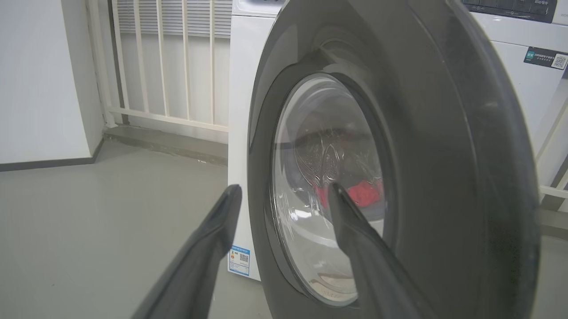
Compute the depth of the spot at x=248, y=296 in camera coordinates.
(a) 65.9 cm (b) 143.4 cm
(a)
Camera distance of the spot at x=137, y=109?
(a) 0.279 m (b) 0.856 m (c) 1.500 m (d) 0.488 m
(c)
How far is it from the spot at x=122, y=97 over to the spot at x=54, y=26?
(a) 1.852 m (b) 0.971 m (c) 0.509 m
(c)
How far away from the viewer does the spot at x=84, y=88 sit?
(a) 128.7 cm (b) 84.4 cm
(a)
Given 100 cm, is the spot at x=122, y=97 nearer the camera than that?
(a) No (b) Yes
(a)
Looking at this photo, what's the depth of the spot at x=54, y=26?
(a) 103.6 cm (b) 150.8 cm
(a)
